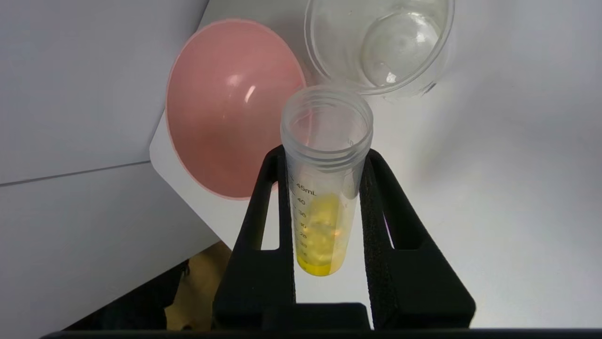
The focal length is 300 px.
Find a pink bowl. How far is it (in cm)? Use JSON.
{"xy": [237, 74], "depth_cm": 30.7}
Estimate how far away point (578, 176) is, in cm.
22.1
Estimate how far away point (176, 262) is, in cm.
80.1
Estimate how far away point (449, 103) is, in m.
0.253
